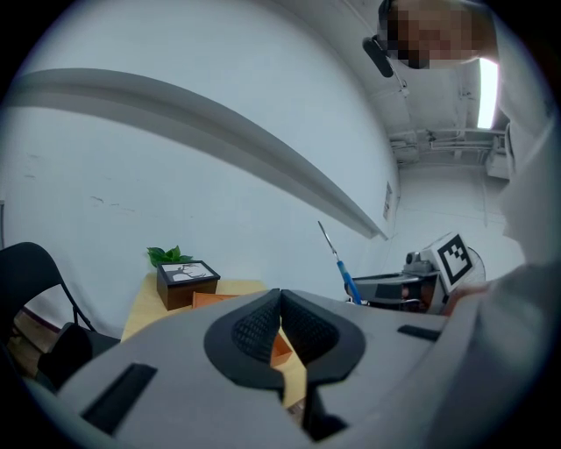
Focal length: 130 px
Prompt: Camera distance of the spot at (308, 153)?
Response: Around 67.0 centimeters

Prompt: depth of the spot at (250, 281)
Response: Around 74.6 centimeters

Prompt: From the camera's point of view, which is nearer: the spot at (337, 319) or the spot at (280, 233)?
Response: The spot at (337, 319)

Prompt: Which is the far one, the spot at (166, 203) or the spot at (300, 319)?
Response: The spot at (166, 203)

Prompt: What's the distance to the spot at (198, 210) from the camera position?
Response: Around 55.7 centimeters

